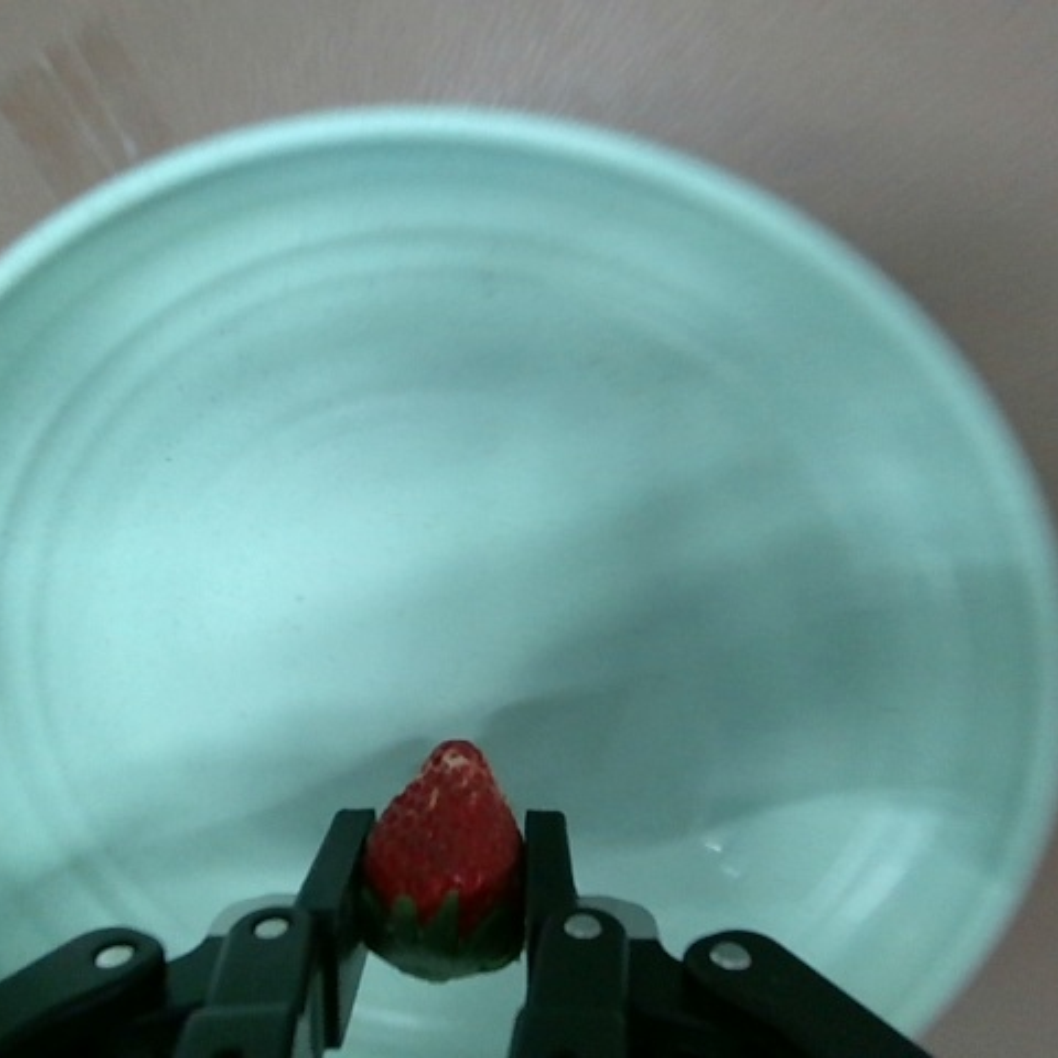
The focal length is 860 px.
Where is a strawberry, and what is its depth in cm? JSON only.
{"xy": [441, 860], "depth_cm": 13.4}
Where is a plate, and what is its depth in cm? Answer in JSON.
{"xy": [373, 435], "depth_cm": 14.4}
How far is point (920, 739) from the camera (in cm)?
14.7
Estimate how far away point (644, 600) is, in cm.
15.1
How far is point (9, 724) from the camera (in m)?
0.16
